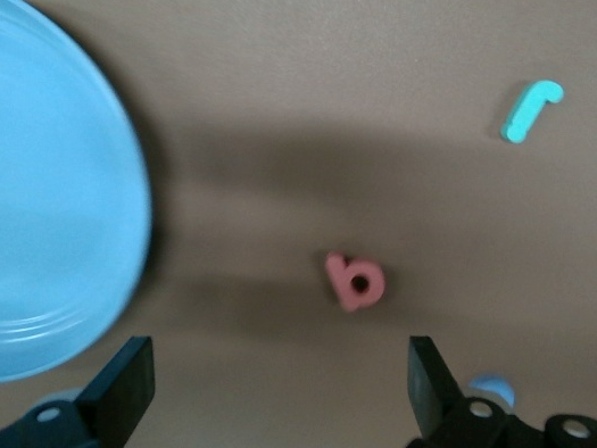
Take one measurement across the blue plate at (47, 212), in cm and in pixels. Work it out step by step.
True size ≈ 17.0 cm
Opposite edges: (46, 18), (46, 368)
Size in pixels = 368 − 18 = 350 px
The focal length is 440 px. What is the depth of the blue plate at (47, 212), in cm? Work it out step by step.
Depth = focal length × true size / size in pixels = 440 × 17.0 / 350 = 21.4 cm
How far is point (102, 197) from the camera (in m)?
0.217
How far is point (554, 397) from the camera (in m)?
0.252
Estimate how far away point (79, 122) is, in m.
0.210
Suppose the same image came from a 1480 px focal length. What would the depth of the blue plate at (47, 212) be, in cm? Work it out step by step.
Depth = focal length × true size / size in pixels = 1480 × 17.0 / 350 = 71.9 cm
